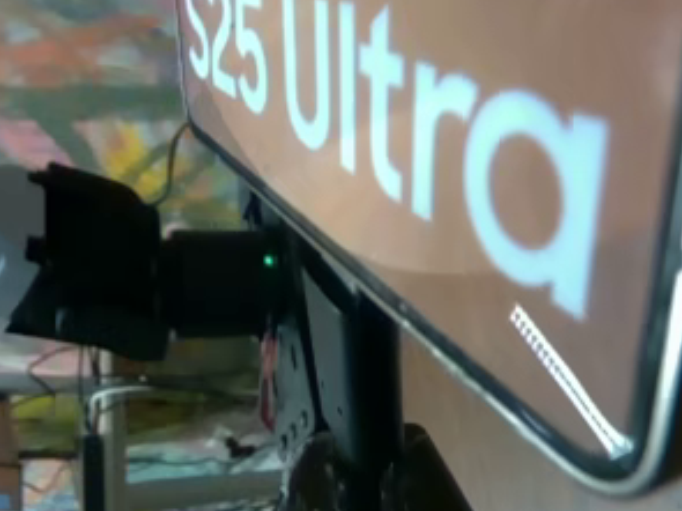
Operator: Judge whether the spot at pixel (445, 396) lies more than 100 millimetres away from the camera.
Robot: yes
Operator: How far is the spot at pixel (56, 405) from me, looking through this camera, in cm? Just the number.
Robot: 183.2
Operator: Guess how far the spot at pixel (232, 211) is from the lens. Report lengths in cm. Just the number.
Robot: 143.4
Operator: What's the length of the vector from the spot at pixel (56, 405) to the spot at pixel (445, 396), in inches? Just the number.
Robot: 67.2
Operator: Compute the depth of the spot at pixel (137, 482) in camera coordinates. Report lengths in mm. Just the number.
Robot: 1531
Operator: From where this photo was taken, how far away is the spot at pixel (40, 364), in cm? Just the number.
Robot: 171.5
